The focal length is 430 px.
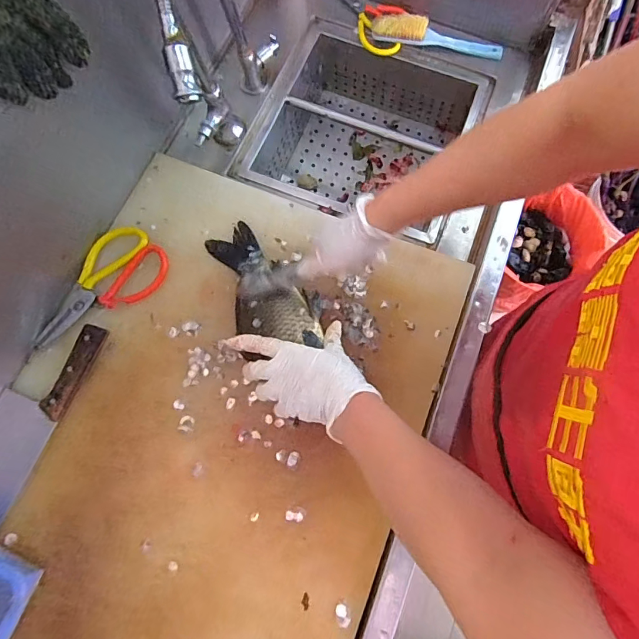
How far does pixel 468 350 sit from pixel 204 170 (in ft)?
1.494

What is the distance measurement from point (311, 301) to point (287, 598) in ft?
1.121

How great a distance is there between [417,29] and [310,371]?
0.590m

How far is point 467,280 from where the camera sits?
576mm

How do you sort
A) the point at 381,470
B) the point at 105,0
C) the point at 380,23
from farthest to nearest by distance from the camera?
the point at 380,23, the point at 105,0, the point at 381,470

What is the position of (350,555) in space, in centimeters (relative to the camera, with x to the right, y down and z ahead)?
(4.0, 26.4, 52.8)

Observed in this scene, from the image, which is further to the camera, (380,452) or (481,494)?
(380,452)

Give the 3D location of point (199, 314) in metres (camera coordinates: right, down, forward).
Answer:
(-0.158, -0.011, 0.609)

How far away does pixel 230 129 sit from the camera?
670mm

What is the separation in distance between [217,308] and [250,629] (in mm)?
368

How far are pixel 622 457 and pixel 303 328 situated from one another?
1.270 ft

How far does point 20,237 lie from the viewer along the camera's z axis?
586 millimetres

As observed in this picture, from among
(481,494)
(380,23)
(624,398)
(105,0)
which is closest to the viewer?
(624,398)

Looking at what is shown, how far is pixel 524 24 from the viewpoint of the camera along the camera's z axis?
64.3 centimetres

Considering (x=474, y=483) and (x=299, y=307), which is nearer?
(x=474, y=483)

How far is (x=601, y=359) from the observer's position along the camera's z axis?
0.222 m

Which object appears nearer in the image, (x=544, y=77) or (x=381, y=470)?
(x=381, y=470)

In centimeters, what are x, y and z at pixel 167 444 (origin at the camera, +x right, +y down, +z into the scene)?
(-18.3, 14.9, 58.2)

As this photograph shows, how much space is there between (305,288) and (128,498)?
32.8cm

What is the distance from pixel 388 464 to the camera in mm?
377

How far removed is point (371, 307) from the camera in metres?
0.586

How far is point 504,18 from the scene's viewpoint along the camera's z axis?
2.129ft

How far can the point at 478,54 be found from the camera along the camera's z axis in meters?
0.689
